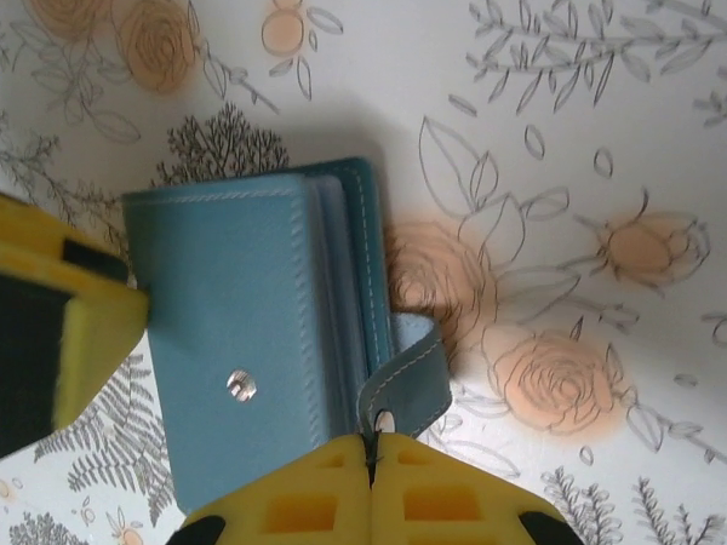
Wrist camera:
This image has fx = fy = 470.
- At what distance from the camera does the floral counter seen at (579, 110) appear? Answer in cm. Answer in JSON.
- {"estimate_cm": 10.4}
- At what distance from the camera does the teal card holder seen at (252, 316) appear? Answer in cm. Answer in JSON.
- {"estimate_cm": 11.6}
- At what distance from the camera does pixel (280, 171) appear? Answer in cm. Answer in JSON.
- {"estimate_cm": 13.4}
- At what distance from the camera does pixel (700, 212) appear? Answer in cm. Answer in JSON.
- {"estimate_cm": 10.0}
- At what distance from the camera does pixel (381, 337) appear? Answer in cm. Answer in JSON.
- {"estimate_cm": 12.2}
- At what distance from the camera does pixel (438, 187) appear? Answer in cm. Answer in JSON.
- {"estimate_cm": 11.9}
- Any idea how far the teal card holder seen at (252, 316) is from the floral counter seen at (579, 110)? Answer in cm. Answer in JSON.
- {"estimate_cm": 8.9}
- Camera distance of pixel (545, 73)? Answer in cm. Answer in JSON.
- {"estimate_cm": 10.5}
